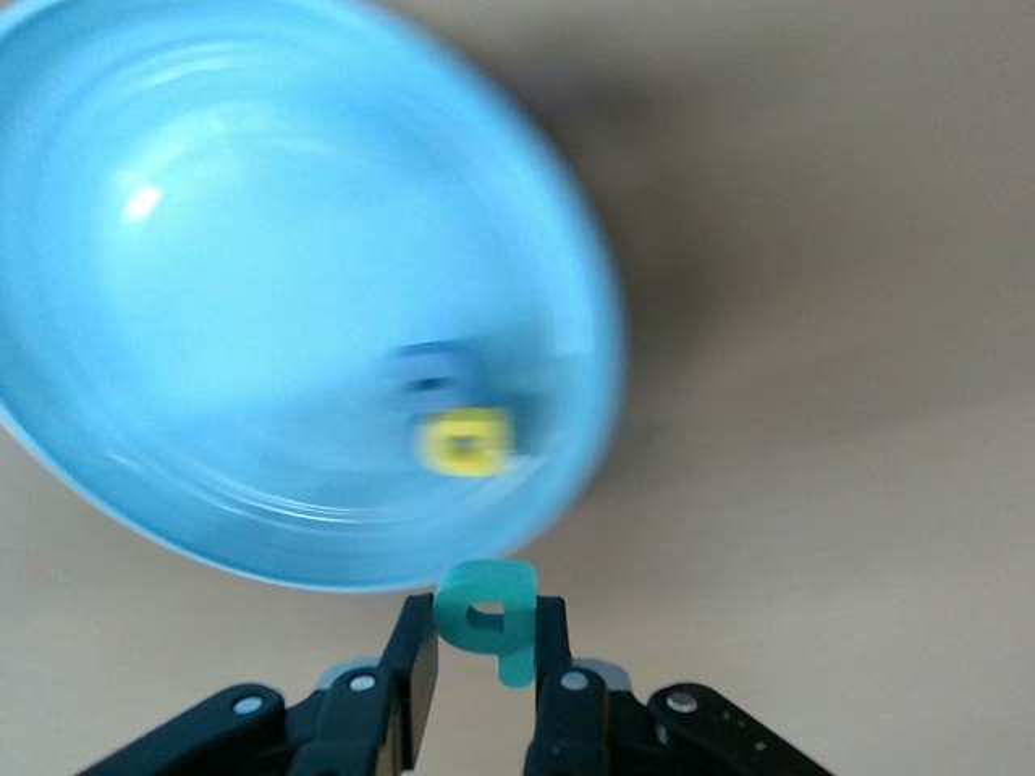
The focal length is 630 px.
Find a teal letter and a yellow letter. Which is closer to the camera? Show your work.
Teal letter: at (487, 615), depth ≈ 15.3 cm
Yellow letter: at (466, 442), depth ≈ 20.7 cm
Comparison: 15.3 < 20.7
Closer to the camera: teal letter
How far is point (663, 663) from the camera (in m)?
0.28
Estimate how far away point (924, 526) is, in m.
0.23
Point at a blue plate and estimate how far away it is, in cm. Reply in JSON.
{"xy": [245, 243], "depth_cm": 18.6}
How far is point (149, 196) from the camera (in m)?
0.18
